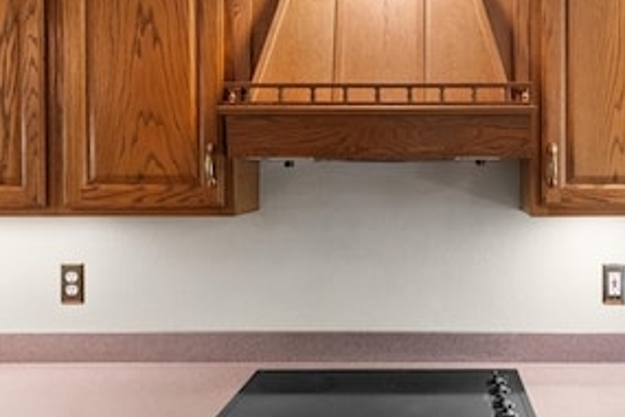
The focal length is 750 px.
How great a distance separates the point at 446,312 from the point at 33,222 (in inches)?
46.5

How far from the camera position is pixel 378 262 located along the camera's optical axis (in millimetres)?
2113

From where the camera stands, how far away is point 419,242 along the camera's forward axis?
2.10 m

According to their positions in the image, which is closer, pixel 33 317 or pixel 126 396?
pixel 126 396

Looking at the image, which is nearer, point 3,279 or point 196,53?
point 196,53

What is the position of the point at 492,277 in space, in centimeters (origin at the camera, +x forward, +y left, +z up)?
(207, -51, -19)

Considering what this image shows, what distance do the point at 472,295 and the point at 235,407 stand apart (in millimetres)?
729

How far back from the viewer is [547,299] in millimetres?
2055

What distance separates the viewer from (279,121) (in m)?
1.70

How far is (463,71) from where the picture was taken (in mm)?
1714

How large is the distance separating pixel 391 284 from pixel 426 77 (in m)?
0.64

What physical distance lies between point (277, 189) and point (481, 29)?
0.74 meters

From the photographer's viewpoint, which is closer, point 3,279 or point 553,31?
point 553,31

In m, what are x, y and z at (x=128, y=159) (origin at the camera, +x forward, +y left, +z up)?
(1.88, 0.44, 0.12)

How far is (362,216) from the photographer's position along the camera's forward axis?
2.12 metres

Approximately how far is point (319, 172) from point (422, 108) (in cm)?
54

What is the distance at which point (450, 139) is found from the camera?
1.66m

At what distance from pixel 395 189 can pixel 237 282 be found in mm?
514

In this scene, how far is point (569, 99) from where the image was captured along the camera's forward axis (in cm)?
176

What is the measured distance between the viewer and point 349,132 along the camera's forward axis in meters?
1.68

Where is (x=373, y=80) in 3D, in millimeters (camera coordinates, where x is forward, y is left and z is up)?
(1732, -145, 298)
